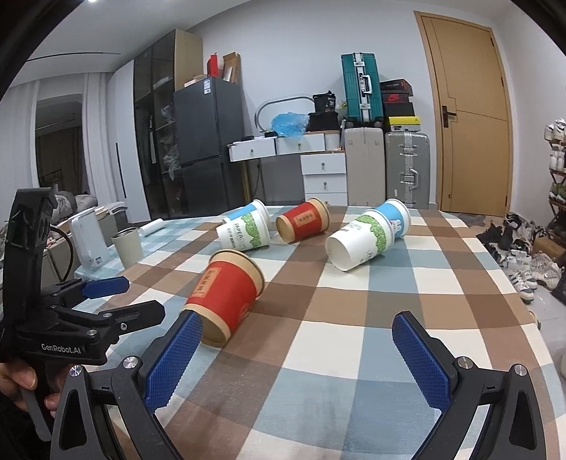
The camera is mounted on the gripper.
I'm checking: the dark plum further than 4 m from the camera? no dark plum in this image
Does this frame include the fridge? yes
